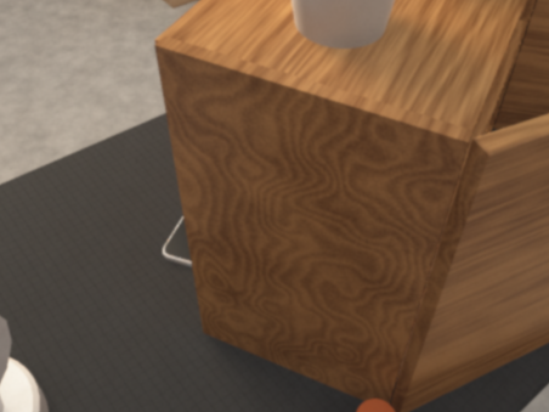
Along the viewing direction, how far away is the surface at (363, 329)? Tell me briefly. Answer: That's 18 inches.
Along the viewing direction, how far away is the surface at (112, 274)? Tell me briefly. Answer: About 25 inches from the camera.
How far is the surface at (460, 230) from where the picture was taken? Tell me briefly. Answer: About 14 inches.
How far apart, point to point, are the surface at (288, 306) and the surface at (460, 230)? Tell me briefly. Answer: It's about 7 inches.
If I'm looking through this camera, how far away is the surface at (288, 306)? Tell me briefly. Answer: I'd estimate 19 inches.
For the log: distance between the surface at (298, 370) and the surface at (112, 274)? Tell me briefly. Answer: My estimate is 9 inches.
